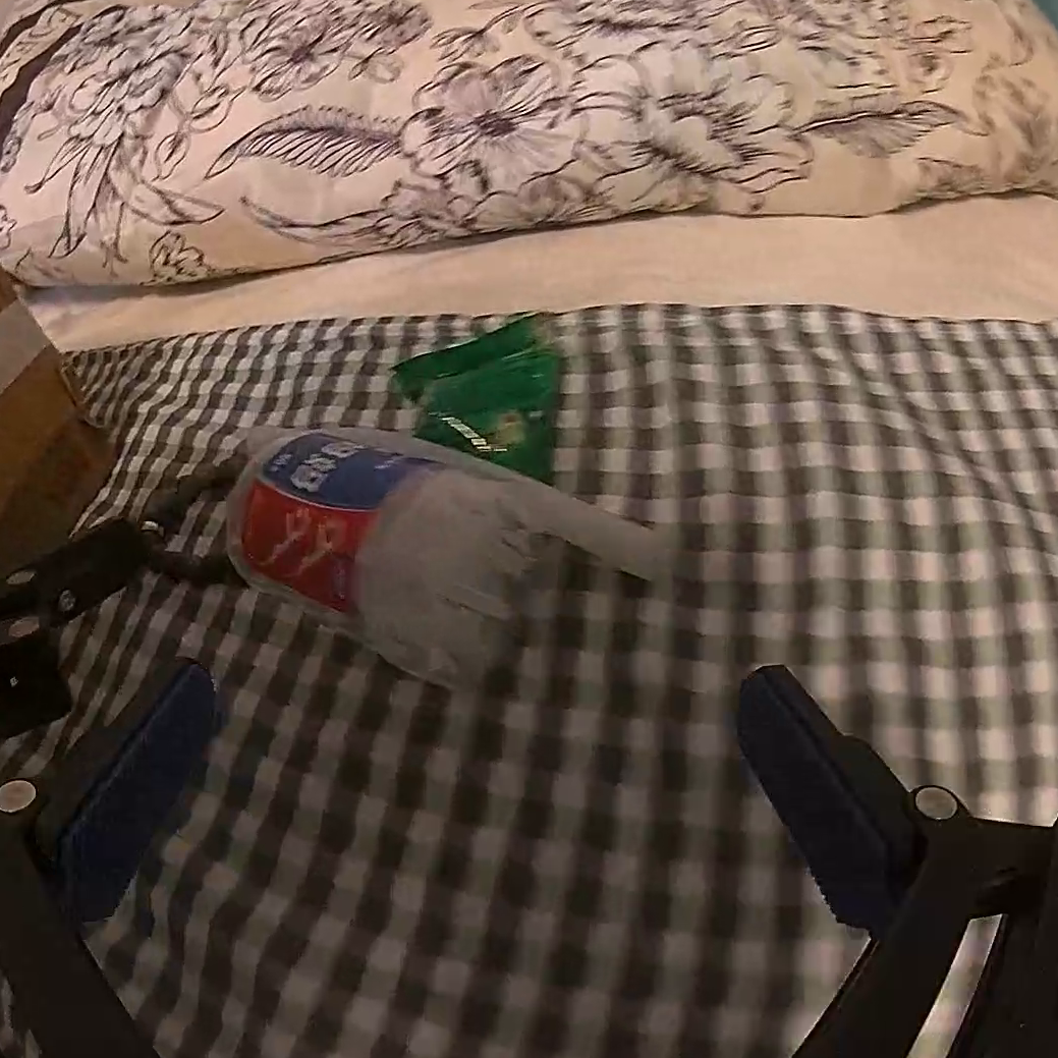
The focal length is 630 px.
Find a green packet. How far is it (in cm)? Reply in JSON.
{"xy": [490, 401], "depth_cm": 22.6}
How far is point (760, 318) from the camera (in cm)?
24.7
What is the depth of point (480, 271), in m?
0.343
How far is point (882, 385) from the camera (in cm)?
21.1
